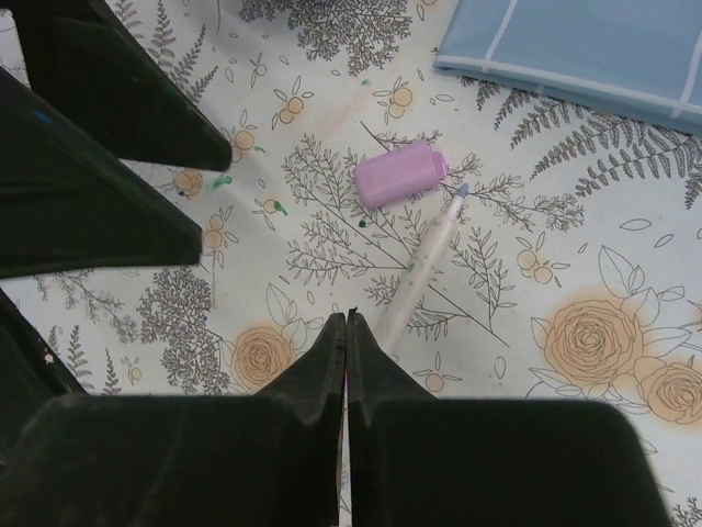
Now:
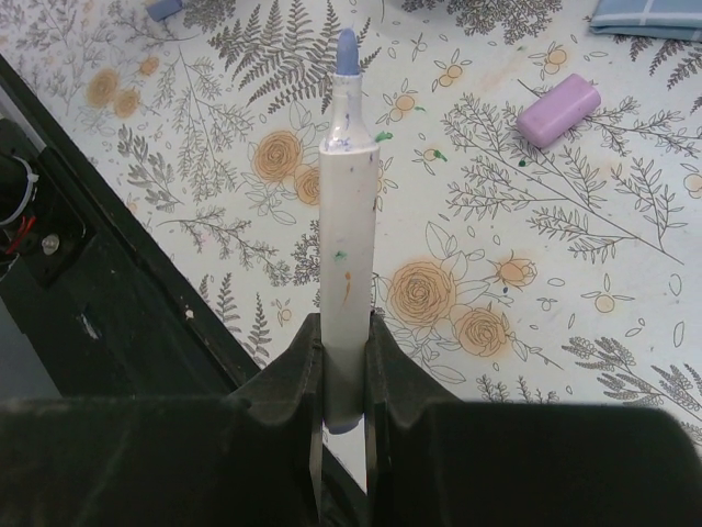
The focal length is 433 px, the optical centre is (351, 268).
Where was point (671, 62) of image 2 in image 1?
[517, 115]
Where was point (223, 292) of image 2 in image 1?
[72, 345]
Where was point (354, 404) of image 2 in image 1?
moved
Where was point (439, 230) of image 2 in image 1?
[279, 293]
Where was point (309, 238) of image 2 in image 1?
[153, 293]
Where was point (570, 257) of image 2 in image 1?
[405, 332]
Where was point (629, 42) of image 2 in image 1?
[476, 86]
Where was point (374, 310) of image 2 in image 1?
[219, 374]
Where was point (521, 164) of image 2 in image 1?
[361, 224]
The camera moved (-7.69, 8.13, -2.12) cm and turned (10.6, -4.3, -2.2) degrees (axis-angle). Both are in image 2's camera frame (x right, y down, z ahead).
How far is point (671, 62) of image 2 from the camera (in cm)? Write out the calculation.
Same point in image 1: (517, 115)
Lens distortion: small
Corrected for the turn = (517, 115) rotated by (-10.6, 4.3, 2.2) degrees = (551, 204)
Parallax in y = 204 - 62 = 142 px
Pixels from centre = 204 - 268 = -64 px
Depth = (focal length × move down - pixels from centre × move ahead) / parallax = (433 × 8.13 - (-64) × (-2.12)) / 142 = (3520.29 - 135.68) / 142 = 3384.61 / 142 = 23.8 cm
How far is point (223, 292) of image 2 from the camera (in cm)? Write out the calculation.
Same point in image 1: (72, 345)
Lens distortion: small
Corrected for the turn = (72, 345) rotated by (-10.6, 4.3, 2.2) degrees = (100, 415)
Parallax in x = 100 - 223 = -123 px
Pixels from centre = 100 - 351 = -251 px
Depth = (focal length × move right - pixels from centre × move ahead) / parallax = (433 × (-7.69) - (-251) × (-2.12)) / (-123) = (-3329.77 - 532.12) / (-123) = -3861.89 / (-123) = 31.4 cm
